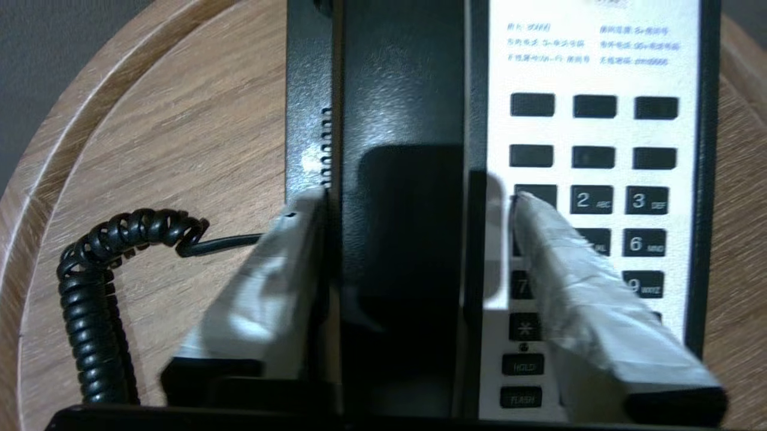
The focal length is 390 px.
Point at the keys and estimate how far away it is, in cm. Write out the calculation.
Pixel: (592, 200)
Edges: (570, 199), (612, 199)
Apparent size = 612 - 570 = 42 px
Actual size ≈ 1.5 cm
Depth = focal length · actual size / apparent size = 390 · 1.5 / 42 = 13.9 cm
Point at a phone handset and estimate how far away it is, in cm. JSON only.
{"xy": [402, 120], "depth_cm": 8.6}
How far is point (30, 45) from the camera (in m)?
0.18
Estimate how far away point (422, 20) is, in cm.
10.2
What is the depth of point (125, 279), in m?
0.17
